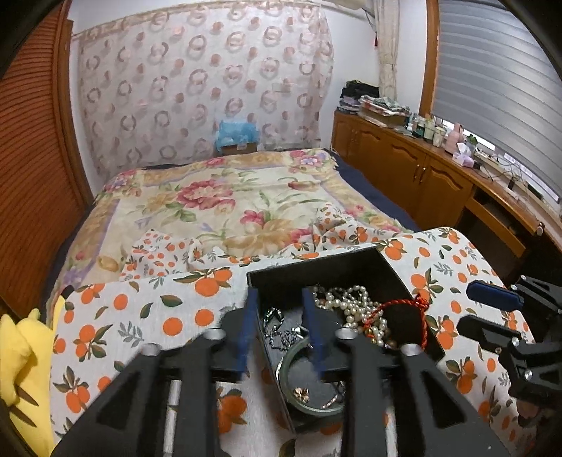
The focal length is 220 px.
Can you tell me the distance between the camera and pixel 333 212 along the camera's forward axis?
2.212 feet

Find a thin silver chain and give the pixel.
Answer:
(281, 337)

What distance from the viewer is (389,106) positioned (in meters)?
1.239

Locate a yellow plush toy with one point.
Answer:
(25,369)

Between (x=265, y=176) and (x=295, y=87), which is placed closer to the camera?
(x=265, y=176)

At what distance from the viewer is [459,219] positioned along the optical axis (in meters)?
0.955

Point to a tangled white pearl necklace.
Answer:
(351, 306)

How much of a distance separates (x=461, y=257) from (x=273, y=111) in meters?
1.897

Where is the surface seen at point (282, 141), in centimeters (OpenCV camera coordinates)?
(2.0, -92.2, 189.4)

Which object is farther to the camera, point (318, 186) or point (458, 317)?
point (318, 186)

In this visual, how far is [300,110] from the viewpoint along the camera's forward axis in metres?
1.739

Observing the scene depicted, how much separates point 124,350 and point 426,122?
6.646ft

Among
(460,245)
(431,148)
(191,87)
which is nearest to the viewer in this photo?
(460,245)

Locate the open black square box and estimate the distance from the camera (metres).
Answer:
[355,263], 0.201 metres

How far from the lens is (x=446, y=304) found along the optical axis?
0.209 meters

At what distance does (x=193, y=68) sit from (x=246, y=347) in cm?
197.0

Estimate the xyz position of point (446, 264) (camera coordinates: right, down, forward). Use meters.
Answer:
(0.256, 0.040, 0.261)

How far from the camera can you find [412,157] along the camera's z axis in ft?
3.935

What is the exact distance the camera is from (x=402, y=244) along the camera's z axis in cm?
28.6

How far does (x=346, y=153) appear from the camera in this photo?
191.6 cm

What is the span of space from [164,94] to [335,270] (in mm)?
1918

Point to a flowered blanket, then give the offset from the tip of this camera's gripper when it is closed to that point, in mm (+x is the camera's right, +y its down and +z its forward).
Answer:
[225, 197], offset (-240, -218, 772)

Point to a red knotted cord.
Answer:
(421, 303)
